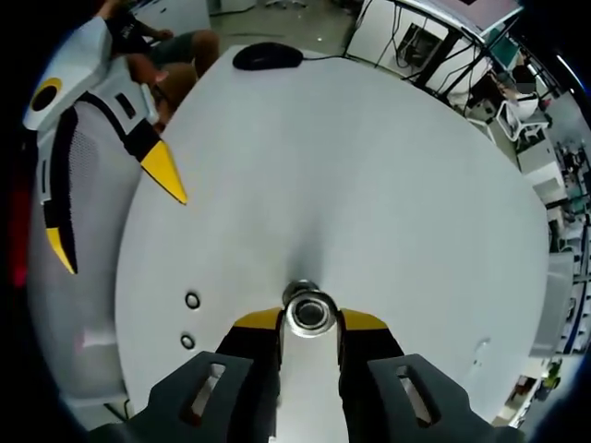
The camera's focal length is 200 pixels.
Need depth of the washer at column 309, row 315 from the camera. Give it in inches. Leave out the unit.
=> 4.9
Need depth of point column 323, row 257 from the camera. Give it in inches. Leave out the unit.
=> 7.5
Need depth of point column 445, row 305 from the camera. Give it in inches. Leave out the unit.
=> 7.6
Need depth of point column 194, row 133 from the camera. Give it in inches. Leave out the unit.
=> 7.9
